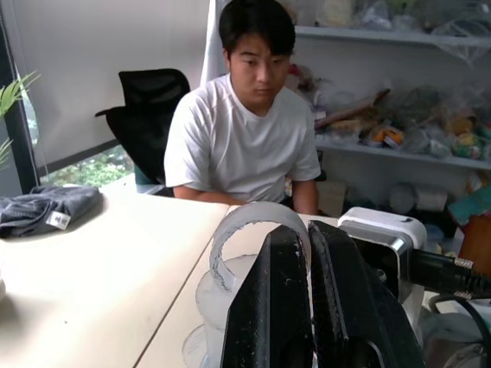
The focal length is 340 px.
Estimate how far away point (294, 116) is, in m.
1.037
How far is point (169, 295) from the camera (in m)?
0.453
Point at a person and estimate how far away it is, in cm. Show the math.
Location: (247, 129)
Endpoints: (180, 102), (309, 108)
Apparent size = √((309 − 180)² + (108 − 102)²) = 129 px
Real size ≈ 39.9 cm
Distance = focal length × real size ÷ apparent size = 340 × 39.9 ÷ 129 = 105.2 cm
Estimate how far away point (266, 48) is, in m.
0.833
